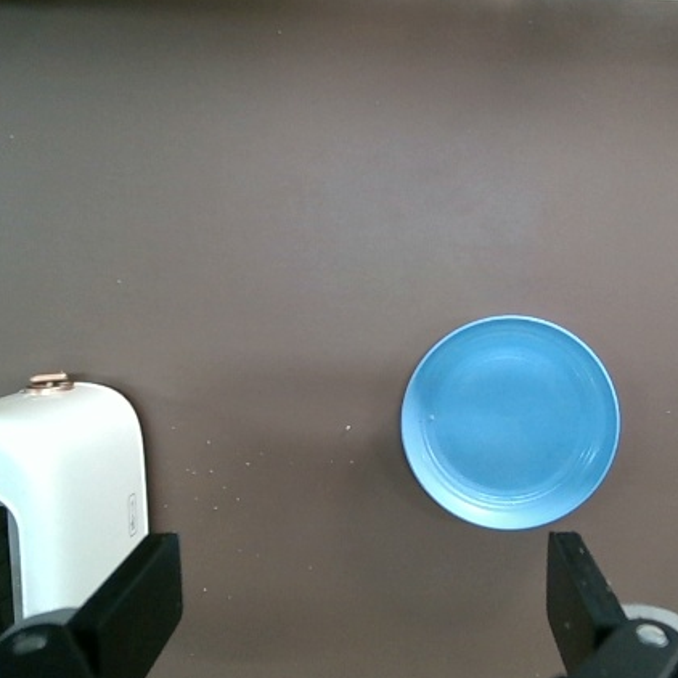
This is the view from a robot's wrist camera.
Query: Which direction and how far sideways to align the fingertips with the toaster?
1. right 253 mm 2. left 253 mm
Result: 2
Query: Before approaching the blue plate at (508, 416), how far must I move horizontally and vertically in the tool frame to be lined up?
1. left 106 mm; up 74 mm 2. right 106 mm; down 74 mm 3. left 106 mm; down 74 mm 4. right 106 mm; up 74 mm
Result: 2
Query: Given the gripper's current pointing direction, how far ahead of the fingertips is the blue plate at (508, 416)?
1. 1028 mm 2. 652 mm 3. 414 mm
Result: 3
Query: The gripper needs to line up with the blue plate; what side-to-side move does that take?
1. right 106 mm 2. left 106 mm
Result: 1
